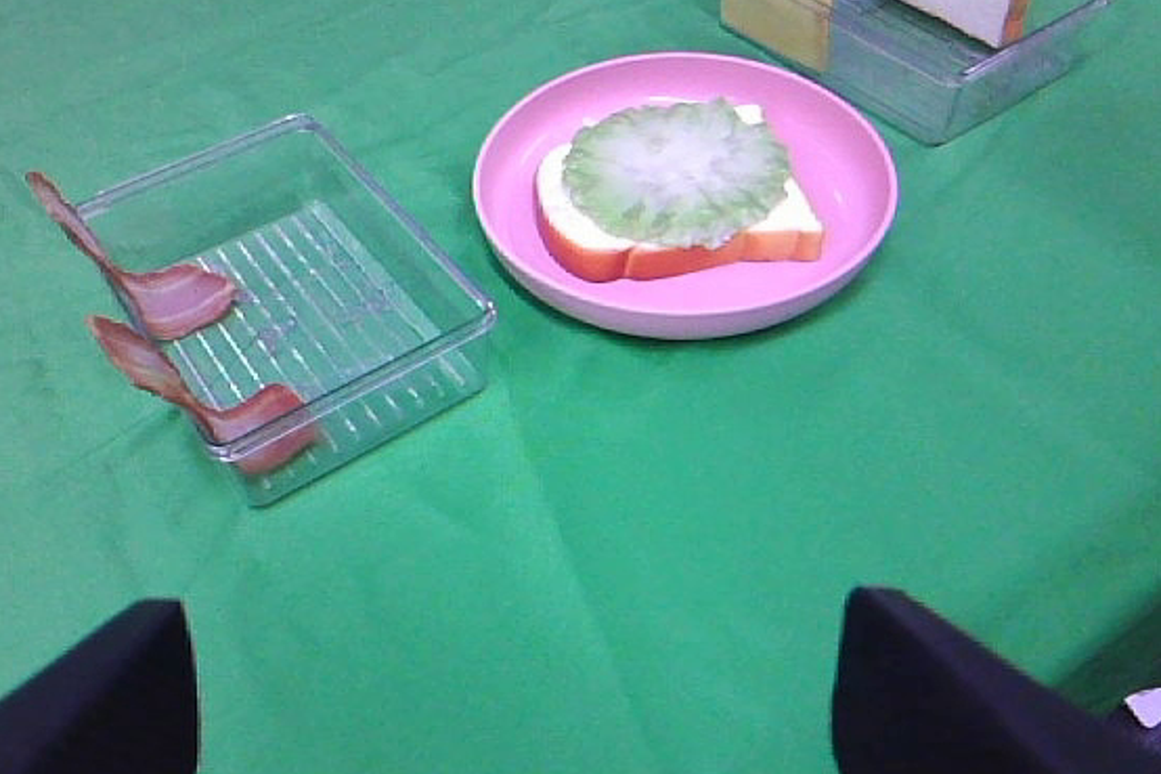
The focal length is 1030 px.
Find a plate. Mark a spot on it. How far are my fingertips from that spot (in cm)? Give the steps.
Where the fingertips would meet: pixel (510, 666), depth: about 12.1 cm
Plate: pixel (839, 156), depth: about 54.6 cm
Ahead = object depth - fingertip depth = 54.6 - 12.1 = 42.5 cm
Right of the fingertips: about 17.2 cm
Down from the fingertips: about -15.7 cm
Distance = sqrt(ahead^2 + right^2 + down^2) = sqrt(42.5^2 + 17.2^2 + (-15.7)^2) = 48.5 cm
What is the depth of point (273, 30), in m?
0.700
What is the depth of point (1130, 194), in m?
0.539
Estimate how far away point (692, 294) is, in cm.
50.4
